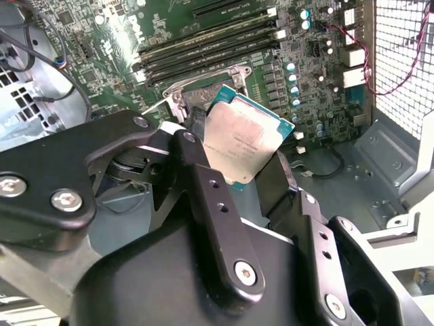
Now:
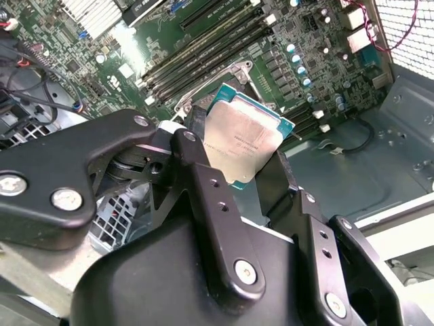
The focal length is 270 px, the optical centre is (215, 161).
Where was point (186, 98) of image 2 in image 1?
[177, 86]
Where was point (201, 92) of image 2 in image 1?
[195, 84]
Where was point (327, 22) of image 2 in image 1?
[329, 53]
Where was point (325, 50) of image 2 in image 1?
[321, 78]
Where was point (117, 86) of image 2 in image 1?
[109, 53]
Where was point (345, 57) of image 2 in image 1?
[335, 89]
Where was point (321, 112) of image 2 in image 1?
[301, 134]
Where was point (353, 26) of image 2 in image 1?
[351, 64]
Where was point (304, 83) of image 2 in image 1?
[294, 103]
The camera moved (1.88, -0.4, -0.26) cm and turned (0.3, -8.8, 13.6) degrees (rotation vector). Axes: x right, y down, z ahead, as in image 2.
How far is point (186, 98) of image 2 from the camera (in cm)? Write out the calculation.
Same point in image 1: (177, 86)
Lens distortion: small
With the camera's turn undone = (177, 86) rotated by (-0.3, 8.8, -13.6) degrees = (202, 95)
Shift in x = 202 - 186 = 16 px
Pixels from centre = 202 - 215 = -13 px
Depth = (focal length * move right - pixels from centre * move ahead) / shift = (270 * 1.88 - (-13) * (-0.26)) / 16 = (507.6 - 3.38) / 16 = 504.22 / 16 = 31.5 cm
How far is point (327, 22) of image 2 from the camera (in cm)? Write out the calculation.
Same point in image 1: (329, 53)
Lens distortion: small
With the camera's turn undone = (329, 53) rotated by (-0.3, 8.8, -13.6) degrees = (349, 16)
Shift in x = 349 - 327 = 22 px
Pixels from centre = 349 - 215 = 134 px
Depth = (focal length * move right - pixels from centre * move ahead) / shift = (270 * 1.88 - 134 * (-0.26)) / 22 = (507.6 - (-34.84)) / 22 = 542.44 / 22 = 24.7 cm
